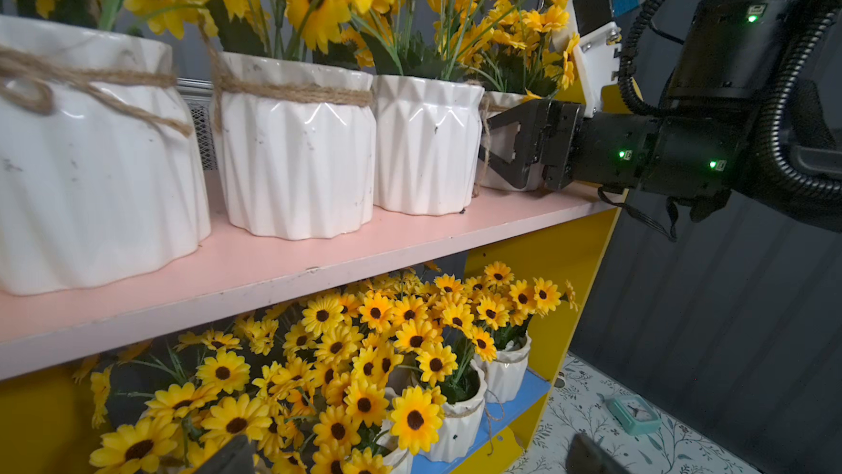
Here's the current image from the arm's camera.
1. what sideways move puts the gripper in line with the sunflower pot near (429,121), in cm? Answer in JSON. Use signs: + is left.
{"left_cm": -1.3}
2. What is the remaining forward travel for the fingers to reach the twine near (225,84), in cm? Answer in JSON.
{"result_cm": 10.6}
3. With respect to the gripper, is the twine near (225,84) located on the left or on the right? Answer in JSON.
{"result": "left"}
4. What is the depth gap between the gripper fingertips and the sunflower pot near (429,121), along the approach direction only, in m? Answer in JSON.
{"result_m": 0.159}
